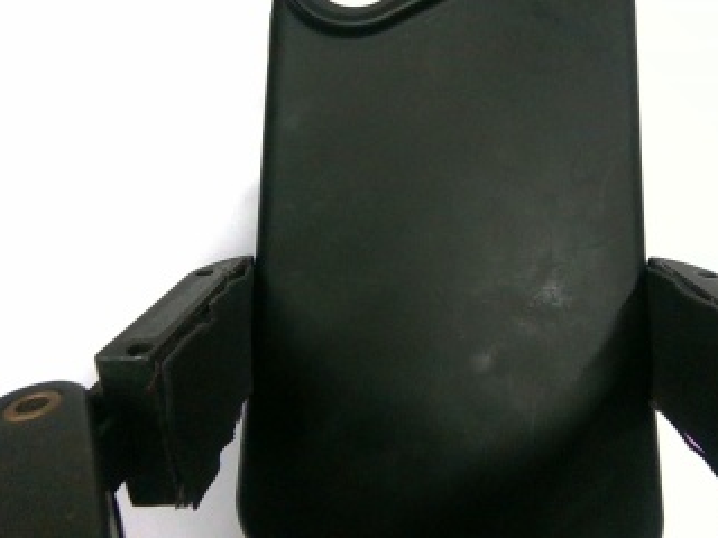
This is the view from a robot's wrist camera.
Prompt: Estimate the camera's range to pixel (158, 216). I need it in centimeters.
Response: 16.9 centimetres

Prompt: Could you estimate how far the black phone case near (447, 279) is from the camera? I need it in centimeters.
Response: 9.0 centimetres

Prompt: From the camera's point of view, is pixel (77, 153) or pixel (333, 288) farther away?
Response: pixel (77, 153)

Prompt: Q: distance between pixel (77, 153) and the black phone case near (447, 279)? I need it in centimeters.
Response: 15.2 centimetres

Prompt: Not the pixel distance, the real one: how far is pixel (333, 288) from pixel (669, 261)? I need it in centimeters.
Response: 6.3 centimetres

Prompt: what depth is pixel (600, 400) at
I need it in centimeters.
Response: 8.4 centimetres

